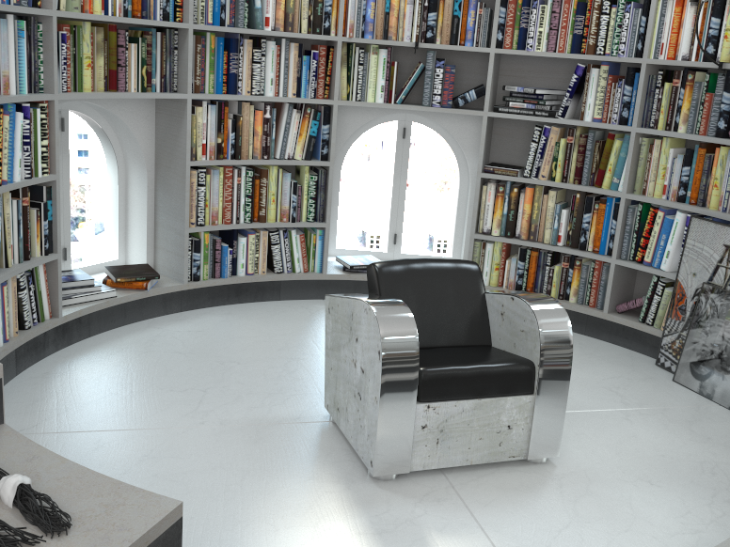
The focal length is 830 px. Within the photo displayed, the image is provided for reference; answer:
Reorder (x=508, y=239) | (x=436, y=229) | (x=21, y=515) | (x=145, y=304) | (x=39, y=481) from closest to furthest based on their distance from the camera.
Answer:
(x=21, y=515) < (x=39, y=481) < (x=145, y=304) < (x=508, y=239) < (x=436, y=229)

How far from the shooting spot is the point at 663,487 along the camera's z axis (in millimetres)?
3307

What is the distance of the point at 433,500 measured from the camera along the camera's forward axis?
10.1 ft

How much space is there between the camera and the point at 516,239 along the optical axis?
528 centimetres

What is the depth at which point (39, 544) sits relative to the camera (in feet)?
5.78

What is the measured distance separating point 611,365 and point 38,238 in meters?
3.09

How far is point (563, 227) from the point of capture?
5127 millimetres

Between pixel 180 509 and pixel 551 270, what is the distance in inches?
145

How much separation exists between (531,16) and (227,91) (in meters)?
1.86

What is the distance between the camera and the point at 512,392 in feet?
10.7

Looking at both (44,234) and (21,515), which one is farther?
(44,234)

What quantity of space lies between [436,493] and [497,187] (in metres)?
2.59

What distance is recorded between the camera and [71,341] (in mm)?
4319

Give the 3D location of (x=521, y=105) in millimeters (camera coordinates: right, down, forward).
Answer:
(959, -1029, 5111)

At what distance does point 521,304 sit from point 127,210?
2.78 m

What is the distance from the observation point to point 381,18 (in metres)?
5.07

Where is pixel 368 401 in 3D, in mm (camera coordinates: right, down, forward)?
(13, 489, 3176)

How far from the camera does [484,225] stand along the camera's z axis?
532cm

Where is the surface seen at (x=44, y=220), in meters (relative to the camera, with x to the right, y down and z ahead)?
(-1.54, -0.26, 4.01)

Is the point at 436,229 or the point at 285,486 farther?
the point at 436,229

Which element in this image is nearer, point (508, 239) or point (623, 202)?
point (623, 202)

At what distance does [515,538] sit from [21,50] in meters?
2.94

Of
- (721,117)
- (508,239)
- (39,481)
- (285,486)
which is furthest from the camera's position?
(508,239)
